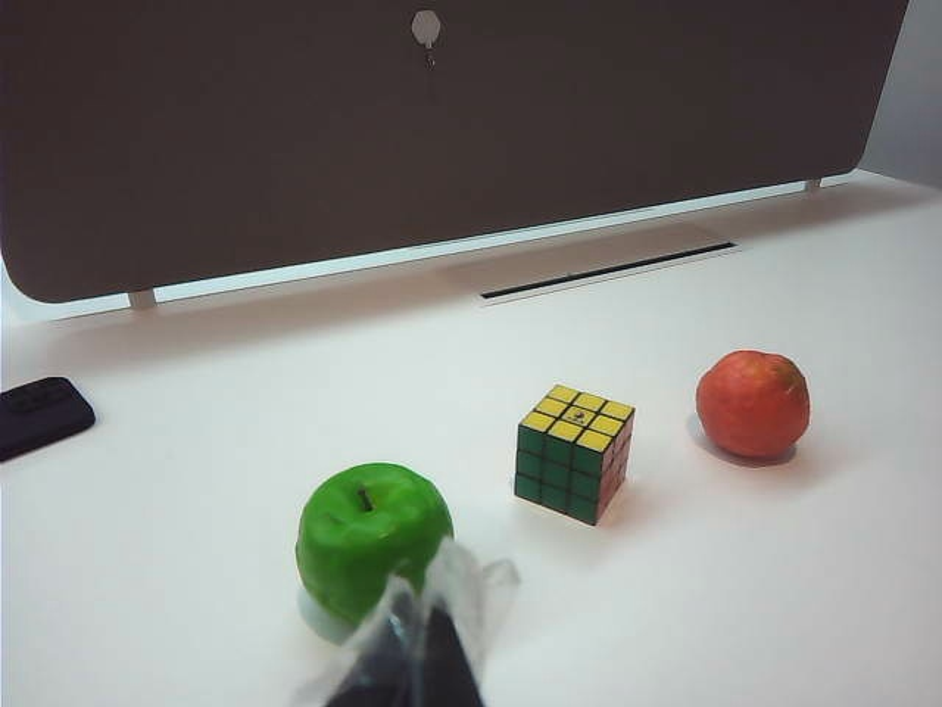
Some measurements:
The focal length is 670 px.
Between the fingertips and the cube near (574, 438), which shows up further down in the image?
The fingertips
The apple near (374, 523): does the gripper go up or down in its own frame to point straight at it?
Down
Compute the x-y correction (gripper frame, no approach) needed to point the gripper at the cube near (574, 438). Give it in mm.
62 mm right, then 159 mm down
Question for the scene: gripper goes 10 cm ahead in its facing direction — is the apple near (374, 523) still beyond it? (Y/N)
Y
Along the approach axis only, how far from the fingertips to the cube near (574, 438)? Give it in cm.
26.3 cm
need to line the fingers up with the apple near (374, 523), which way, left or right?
Left
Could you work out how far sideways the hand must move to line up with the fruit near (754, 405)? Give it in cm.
18.7 cm right
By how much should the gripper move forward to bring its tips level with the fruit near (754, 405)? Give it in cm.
31.2 cm
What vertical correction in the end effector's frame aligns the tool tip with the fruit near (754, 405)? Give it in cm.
16.7 cm down
